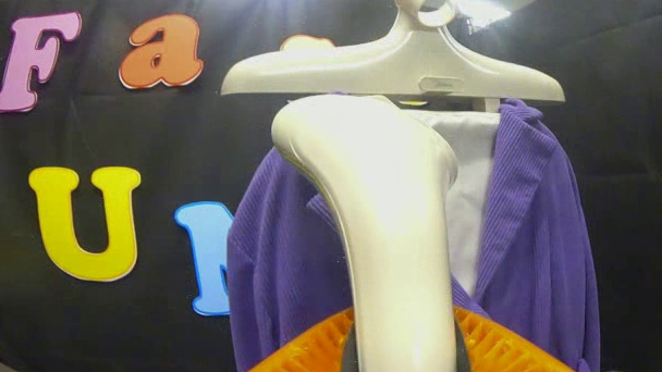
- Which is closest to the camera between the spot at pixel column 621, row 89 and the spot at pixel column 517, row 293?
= spot at pixel column 517, row 293
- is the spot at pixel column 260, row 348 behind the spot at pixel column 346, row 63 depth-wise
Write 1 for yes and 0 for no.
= 0
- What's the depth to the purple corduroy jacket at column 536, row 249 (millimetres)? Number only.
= 293
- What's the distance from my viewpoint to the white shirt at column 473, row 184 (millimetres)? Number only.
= 304
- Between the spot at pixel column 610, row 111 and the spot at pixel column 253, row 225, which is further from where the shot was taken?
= spot at pixel column 610, row 111
